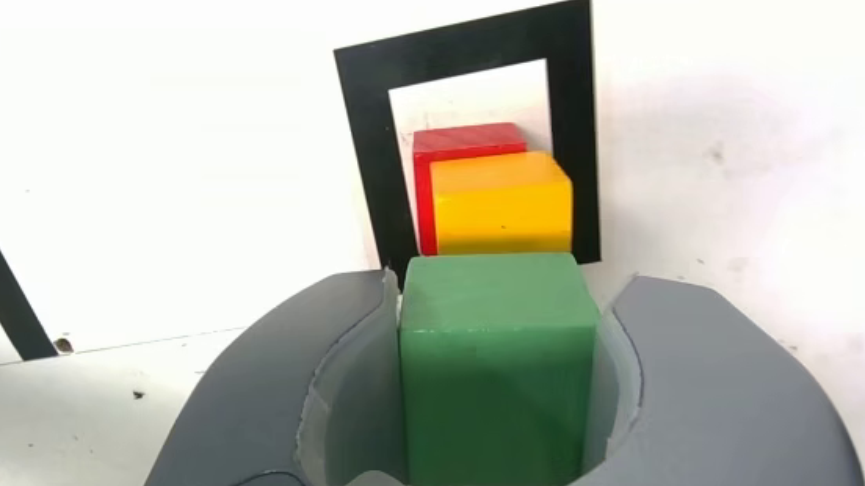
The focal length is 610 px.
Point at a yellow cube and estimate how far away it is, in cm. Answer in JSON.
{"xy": [500, 203], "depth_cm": 17.2}
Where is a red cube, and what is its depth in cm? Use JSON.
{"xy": [434, 145], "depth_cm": 22.3}
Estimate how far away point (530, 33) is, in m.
0.229
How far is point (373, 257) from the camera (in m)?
0.275
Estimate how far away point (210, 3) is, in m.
0.227
